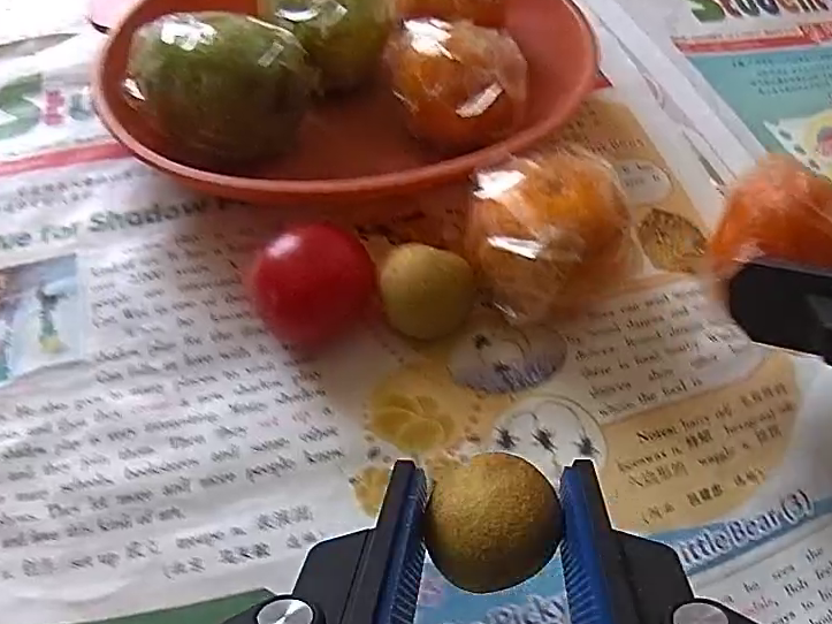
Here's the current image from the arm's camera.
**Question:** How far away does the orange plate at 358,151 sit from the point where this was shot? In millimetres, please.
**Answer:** 200 mm

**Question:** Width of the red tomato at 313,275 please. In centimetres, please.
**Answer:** 2.8 cm

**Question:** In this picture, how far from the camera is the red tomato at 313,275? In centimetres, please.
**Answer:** 15.3 cm

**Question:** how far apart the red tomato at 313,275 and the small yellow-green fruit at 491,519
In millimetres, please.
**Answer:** 72 mm

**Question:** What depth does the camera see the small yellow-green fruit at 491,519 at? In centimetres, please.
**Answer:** 10.8 cm

